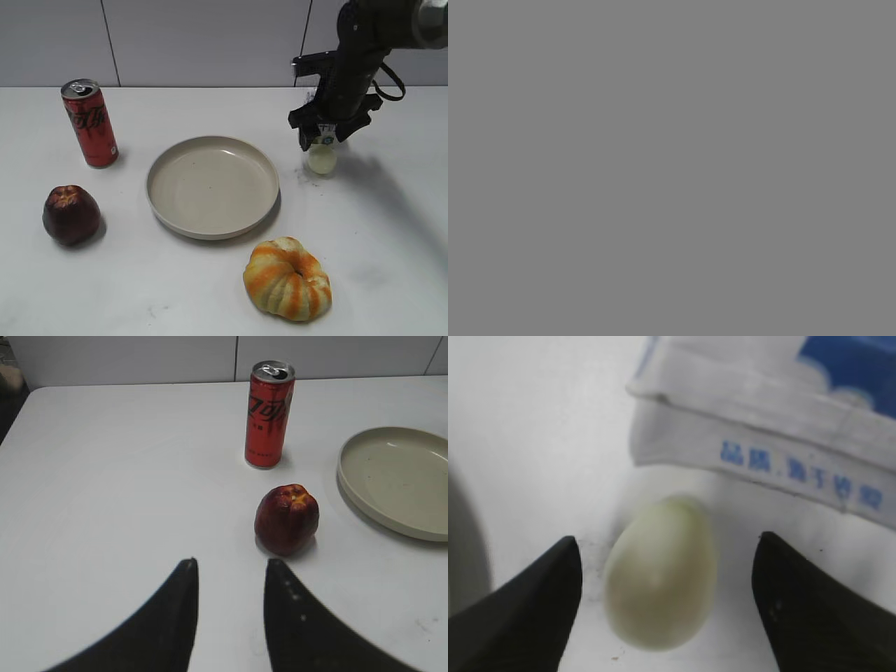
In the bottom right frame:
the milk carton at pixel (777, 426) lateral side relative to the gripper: right
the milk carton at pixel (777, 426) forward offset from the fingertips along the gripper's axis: 37mm
